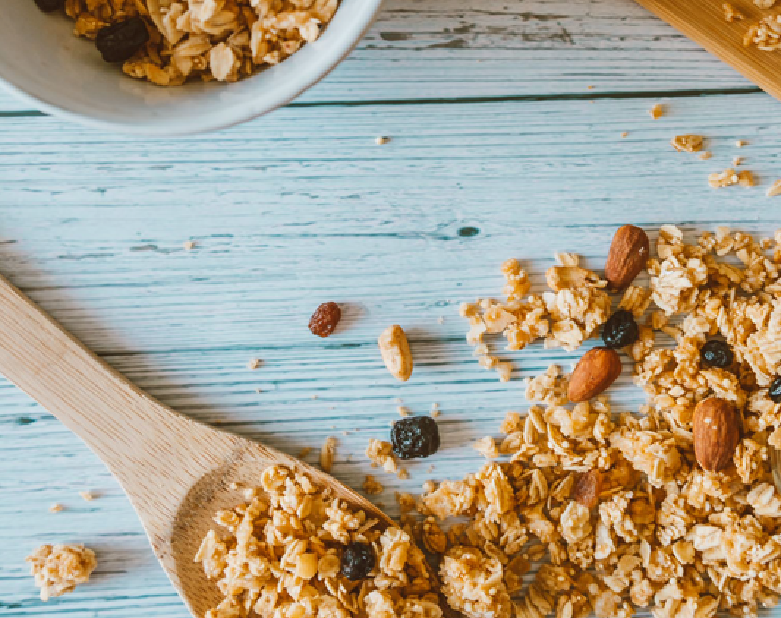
Measured point to point, the scattered cereal piece seen at (60, 568) and the almond seen at (715, 434) are 20.2 cm apart.
Measured point to point, point (78, 24) and the dried cranberry seen at (122, 40) are 1.5 cm apart.
Measured point to point, point (295, 396) and point (337, 220) are 5.6 cm apart.
The scattered cereal piece seen at (60, 568) sits 34.2 cm from the camera.
